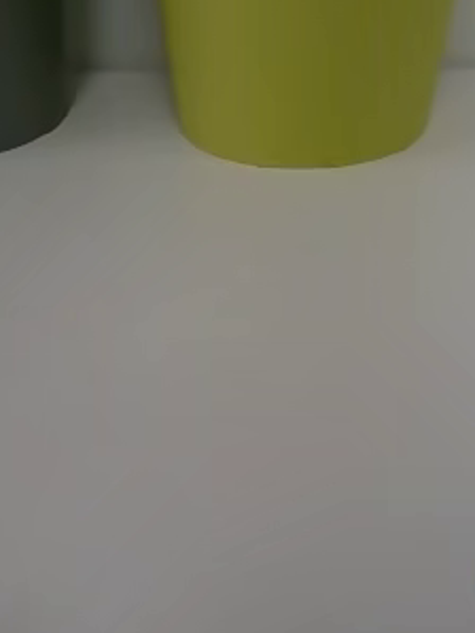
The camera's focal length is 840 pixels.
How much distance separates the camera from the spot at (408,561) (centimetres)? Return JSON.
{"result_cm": 25.0}

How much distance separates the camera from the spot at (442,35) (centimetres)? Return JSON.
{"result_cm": 47.6}

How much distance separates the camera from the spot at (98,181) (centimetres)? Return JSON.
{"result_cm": 47.2}

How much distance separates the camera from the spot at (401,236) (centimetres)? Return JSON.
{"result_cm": 41.0}

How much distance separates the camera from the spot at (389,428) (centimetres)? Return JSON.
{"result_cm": 29.9}

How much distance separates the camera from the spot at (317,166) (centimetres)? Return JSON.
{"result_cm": 47.8}

